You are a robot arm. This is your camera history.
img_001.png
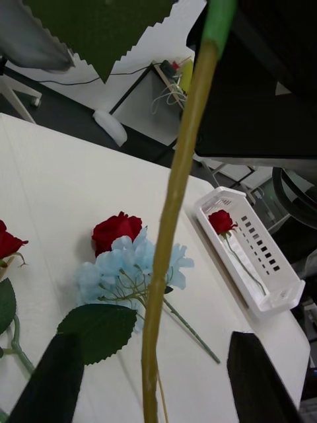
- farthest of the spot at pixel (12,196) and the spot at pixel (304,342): spot at pixel (304,342)
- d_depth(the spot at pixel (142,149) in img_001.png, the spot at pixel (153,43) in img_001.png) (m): 0.73
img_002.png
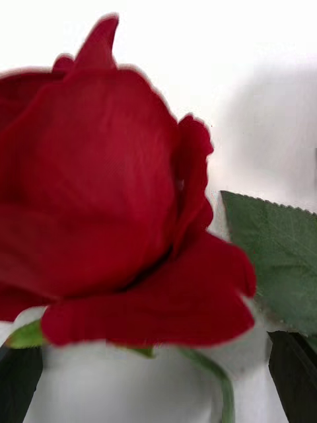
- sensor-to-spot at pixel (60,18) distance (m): 0.11
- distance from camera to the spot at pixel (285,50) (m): 0.12
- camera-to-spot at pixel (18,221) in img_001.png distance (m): 0.34
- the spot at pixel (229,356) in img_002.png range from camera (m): 0.11
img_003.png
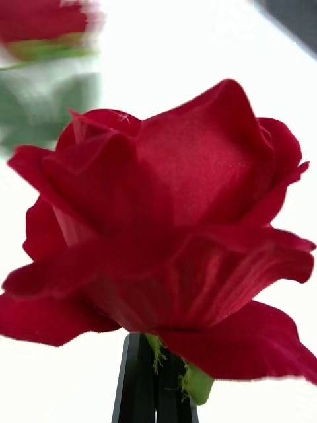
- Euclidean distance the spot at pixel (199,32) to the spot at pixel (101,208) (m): 0.35
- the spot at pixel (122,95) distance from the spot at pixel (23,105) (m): 0.11
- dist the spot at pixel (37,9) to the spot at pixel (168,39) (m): 0.17
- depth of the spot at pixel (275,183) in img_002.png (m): 0.12
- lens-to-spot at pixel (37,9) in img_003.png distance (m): 0.19
